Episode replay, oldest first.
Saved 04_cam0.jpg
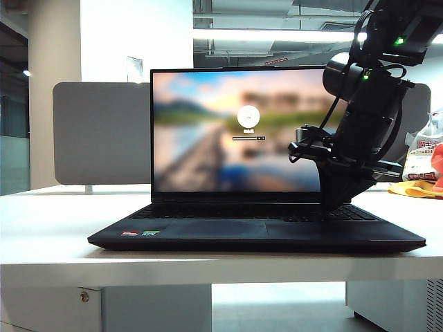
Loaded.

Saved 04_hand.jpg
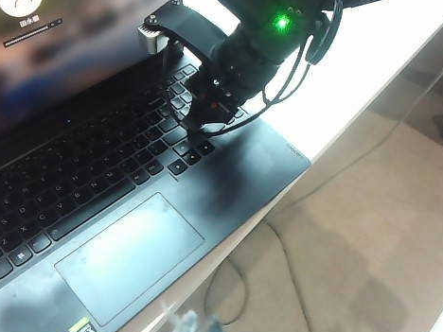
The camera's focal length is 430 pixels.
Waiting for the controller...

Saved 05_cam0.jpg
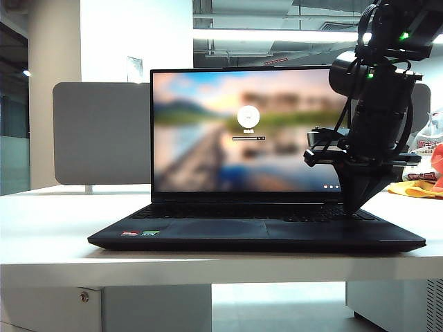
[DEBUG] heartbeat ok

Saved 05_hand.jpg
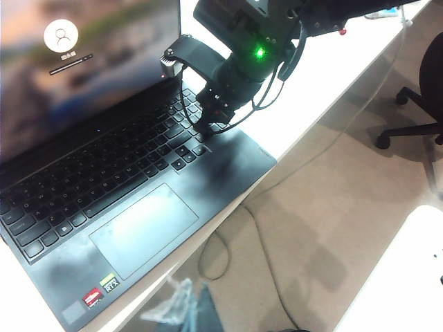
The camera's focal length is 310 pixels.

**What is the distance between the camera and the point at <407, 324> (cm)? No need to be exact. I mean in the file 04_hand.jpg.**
115

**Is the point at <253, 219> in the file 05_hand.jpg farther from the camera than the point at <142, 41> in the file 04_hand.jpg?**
yes

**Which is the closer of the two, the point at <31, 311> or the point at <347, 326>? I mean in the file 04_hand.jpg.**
point at <31, 311>

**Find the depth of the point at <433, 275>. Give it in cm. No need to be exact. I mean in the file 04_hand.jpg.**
124

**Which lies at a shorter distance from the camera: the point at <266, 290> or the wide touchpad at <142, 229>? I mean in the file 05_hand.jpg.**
wide touchpad at <142, 229>

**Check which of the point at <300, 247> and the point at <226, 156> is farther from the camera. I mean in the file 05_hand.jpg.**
point at <300, 247>

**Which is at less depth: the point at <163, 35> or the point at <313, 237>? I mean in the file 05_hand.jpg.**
point at <163, 35>

